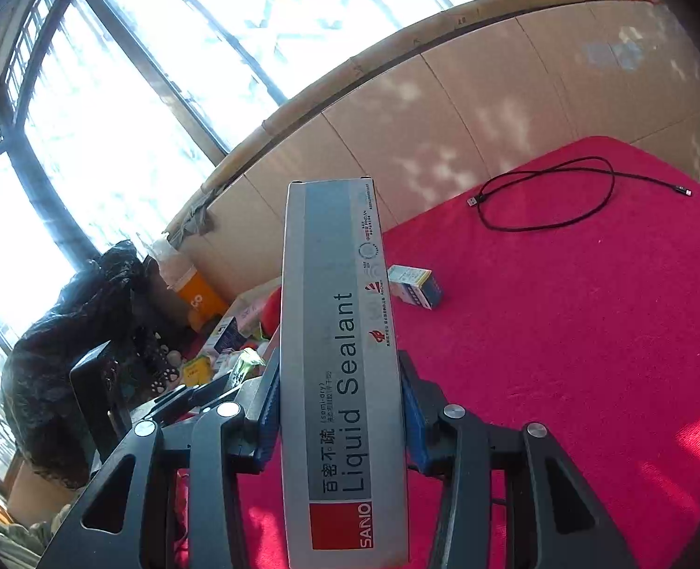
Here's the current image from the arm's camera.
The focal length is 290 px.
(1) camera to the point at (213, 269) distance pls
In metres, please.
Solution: 0.672 metres
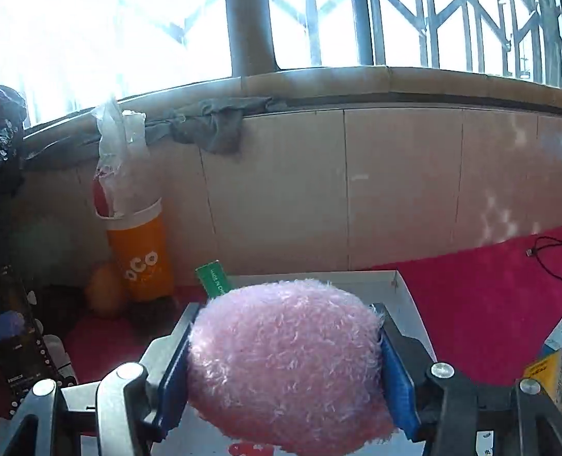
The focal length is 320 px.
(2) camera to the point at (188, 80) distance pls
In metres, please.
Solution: 0.534 metres
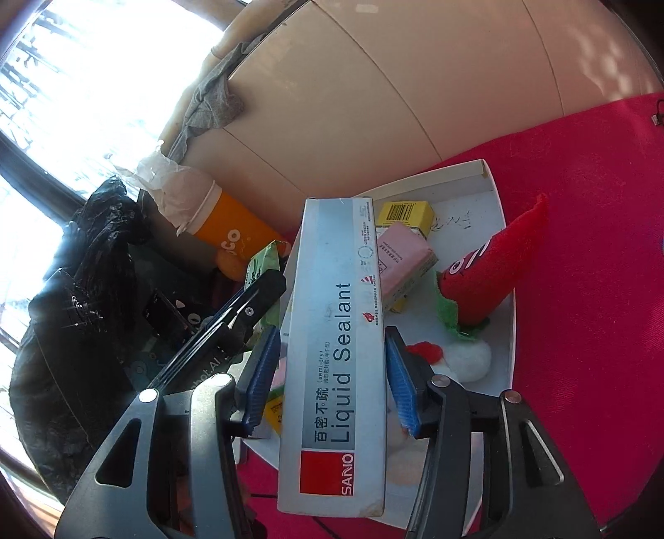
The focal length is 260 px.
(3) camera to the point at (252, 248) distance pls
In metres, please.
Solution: 0.369 metres
